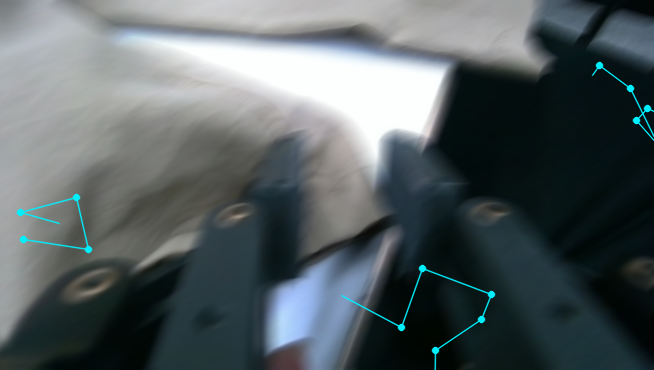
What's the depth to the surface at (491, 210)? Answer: 75 millimetres
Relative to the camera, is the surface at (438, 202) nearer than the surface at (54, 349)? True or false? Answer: false
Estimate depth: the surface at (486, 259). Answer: 61 millimetres
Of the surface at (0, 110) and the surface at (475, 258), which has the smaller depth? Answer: the surface at (475, 258)
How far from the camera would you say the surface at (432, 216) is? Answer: 81 millimetres
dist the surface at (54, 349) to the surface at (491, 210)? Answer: 82 millimetres
